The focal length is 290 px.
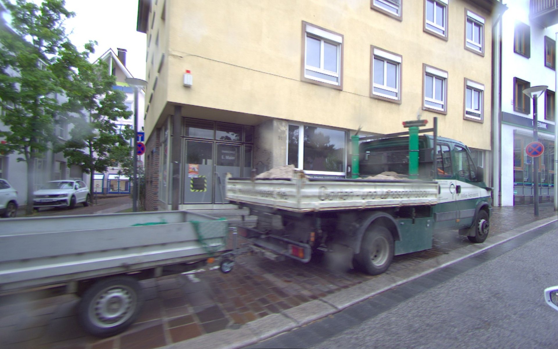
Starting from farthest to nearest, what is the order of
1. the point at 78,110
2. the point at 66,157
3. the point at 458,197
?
the point at 66,157, the point at 78,110, the point at 458,197

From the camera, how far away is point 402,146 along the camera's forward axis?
5548 millimetres

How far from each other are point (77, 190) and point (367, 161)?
1760cm

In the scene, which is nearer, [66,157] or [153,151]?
[153,151]

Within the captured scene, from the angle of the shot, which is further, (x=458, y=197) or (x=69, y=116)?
(x=69, y=116)

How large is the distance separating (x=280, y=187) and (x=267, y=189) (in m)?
0.30

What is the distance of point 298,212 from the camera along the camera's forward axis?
3466 mm

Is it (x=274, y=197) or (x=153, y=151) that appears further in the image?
(x=153, y=151)

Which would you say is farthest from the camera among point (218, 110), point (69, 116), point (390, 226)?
point (69, 116)

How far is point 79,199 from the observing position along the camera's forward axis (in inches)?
679

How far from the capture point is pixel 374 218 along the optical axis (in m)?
4.83

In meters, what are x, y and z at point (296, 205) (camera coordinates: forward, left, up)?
(3.45, -0.19, -0.33)

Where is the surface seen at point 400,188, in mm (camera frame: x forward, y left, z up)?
(4598, -1917, -178)

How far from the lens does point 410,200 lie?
4.76 meters

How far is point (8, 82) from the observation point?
10.5 m

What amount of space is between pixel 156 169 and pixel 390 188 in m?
9.22

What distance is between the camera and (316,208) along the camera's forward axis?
3616mm

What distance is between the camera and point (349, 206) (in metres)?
3.98

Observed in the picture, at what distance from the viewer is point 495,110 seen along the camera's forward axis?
1511 centimetres

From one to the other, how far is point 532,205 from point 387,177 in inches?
536

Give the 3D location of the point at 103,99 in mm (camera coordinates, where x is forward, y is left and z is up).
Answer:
(22640, 14029, 5843)

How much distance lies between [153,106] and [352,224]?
896 centimetres

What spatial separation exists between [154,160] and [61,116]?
1674 centimetres
